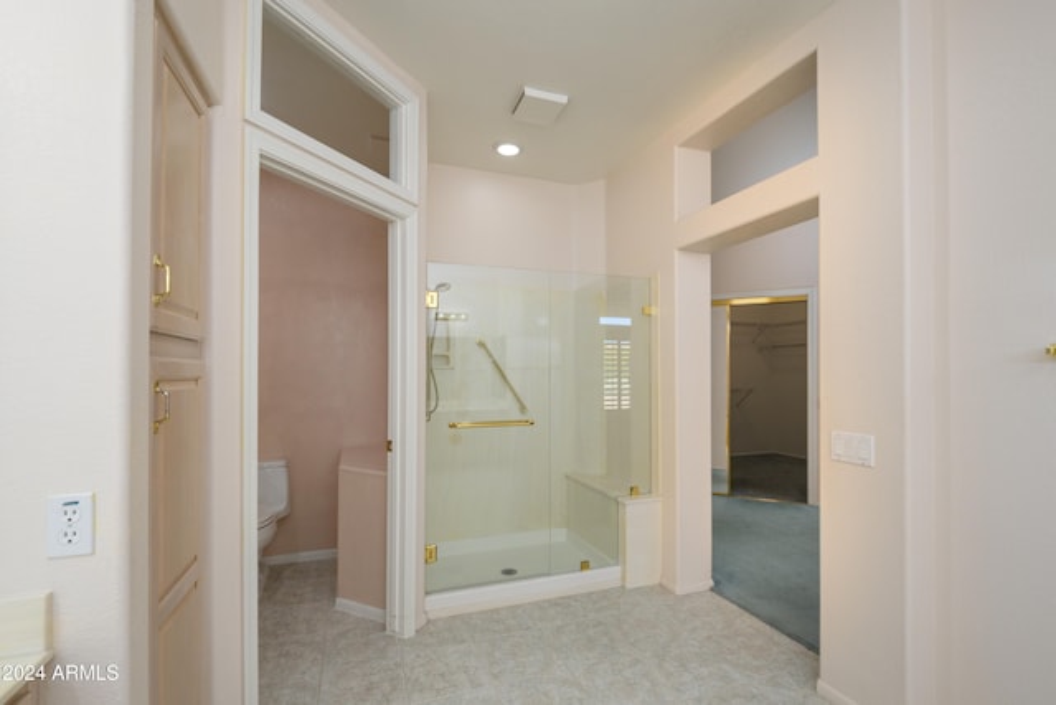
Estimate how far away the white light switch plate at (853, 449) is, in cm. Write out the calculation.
Endpoints: (830, 449), (875, 449)
Real span ~ 17.0 cm
Apparent span = 875 - 830 = 45 px
Focal length ~ 490 px
Depth = focal length * real span / apparent span = 490 * 17.0 / 45 = 185.1 cm
